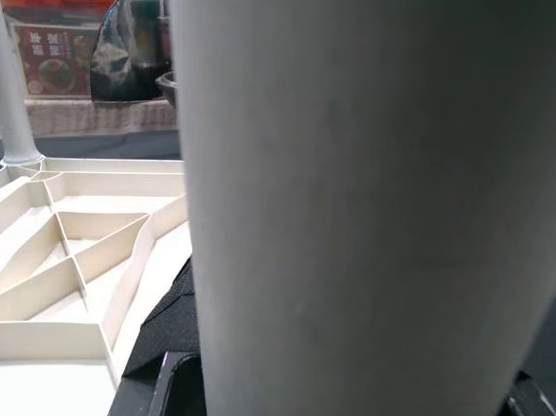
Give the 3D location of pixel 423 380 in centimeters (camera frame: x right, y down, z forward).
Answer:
(2.1, 2.4, 5.5)

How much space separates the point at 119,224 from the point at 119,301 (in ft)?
0.398

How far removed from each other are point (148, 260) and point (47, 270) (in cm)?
8.4

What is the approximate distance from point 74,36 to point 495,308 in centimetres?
106.6

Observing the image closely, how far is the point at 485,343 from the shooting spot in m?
0.055

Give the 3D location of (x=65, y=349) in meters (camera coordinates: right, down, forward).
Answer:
(-0.153, 0.102, 0.274)

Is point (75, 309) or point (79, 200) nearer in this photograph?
point (75, 309)

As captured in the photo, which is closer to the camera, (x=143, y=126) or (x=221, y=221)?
(x=221, y=221)

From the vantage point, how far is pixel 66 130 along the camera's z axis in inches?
36.83

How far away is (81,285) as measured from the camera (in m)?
0.319

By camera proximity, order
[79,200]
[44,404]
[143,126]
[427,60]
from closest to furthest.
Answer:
[427,60], [44,404], [79,200], [143,126]

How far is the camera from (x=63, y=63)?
90.4 centimetres

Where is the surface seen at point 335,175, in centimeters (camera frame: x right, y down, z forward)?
(0.7, -0.4, 4.4)

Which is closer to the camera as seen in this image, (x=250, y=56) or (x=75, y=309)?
(x=250, y=56)

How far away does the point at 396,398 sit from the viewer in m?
0.056

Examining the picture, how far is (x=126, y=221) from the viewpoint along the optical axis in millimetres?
400

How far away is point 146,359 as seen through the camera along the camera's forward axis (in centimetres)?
6.7

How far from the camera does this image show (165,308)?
77 millimetres

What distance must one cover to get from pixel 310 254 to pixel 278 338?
1.4 cm

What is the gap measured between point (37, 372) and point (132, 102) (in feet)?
2.675

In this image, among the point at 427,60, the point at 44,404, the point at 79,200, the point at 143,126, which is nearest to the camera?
the point at 427,60

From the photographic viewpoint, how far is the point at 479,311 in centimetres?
5.2
